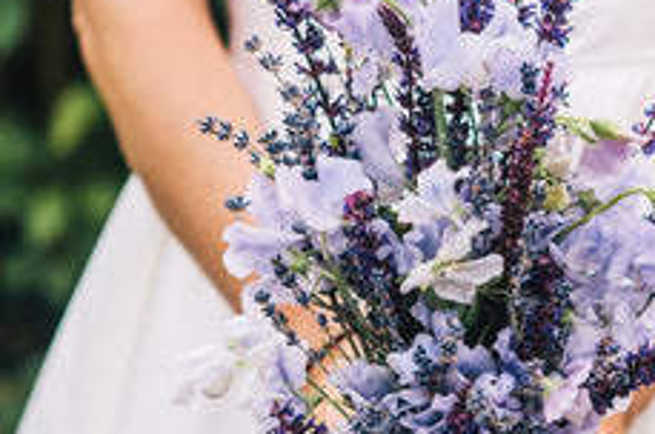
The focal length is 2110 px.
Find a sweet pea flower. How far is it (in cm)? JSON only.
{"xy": [456, 266], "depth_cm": 92.9}
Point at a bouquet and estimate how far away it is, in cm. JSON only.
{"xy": [439, 229], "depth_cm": 94.3}
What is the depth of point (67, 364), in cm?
137.5
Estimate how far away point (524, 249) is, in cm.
93.3
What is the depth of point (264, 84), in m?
1.337
